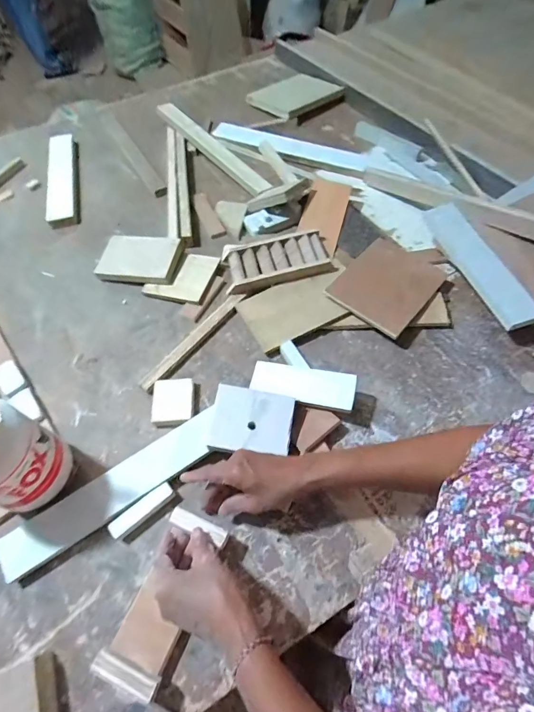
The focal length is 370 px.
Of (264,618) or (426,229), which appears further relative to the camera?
(426,229)

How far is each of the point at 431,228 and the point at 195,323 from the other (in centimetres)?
46.0

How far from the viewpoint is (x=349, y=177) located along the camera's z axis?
78.8cm

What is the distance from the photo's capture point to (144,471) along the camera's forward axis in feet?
1.486

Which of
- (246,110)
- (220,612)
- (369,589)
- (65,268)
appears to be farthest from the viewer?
(246,110)

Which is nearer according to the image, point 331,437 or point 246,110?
point 331,437

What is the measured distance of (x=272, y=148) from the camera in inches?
32.88

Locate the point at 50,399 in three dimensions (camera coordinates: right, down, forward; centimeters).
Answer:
(-31.8, 6.3, 53.3)

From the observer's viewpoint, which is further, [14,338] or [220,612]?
[14,338]

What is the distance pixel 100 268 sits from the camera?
0.647 meters

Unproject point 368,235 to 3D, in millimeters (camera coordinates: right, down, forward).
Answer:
(183, -218, 676)

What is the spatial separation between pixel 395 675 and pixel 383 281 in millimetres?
507

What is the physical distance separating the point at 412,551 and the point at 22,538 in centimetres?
41.6

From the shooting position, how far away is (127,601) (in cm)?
40.6

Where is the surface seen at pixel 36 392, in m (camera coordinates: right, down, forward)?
(-0.343, 0.053, 0.538)

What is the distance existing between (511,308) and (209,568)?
0.529 metres

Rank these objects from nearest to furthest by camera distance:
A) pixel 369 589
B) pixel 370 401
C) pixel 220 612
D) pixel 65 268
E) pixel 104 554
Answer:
1. pixel 220 612
2. pixel 369 589
3. pixel 104 554
4. pixel 370 401
5. pixel 65 268

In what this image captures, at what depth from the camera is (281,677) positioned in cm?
28.5

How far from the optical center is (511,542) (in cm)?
24.0

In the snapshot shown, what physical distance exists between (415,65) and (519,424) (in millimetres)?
1262

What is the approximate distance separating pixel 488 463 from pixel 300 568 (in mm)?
237

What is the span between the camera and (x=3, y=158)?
0.868 meters

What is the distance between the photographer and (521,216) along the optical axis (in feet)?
2.002
